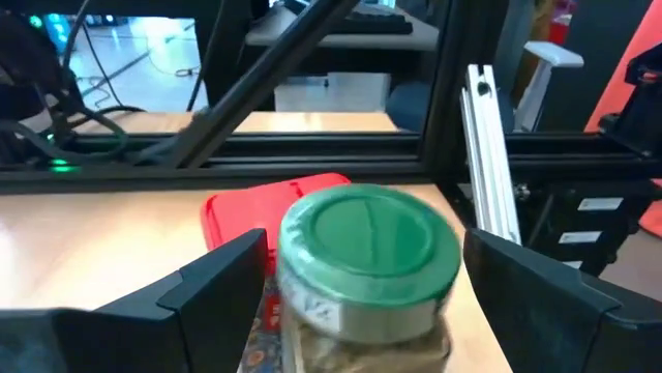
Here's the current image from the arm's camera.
Q1. What distance is the red container at [242, 207] from the camera at?
A1. 0.131 m from the camera.

Q2. Say the depth of the green-lidded jar at [366, 249].
A2. Depth: 0.079 m.

Q3. Tell me the distance from the viewpoint to point [113, 304].
A3. I'd estimate 0.061 m.

Q4. Give me the depth of point [501, 206].
A4. About 0.229 m.

Q5. How far away from the viewer does point [326, 312] sit?
A5. Roughly 0.072 m from the viewpoint.

Q6. Q: distance between point [60, 240] and the red container at [242, 207]?
A6. Somewhere around 0.181 m.

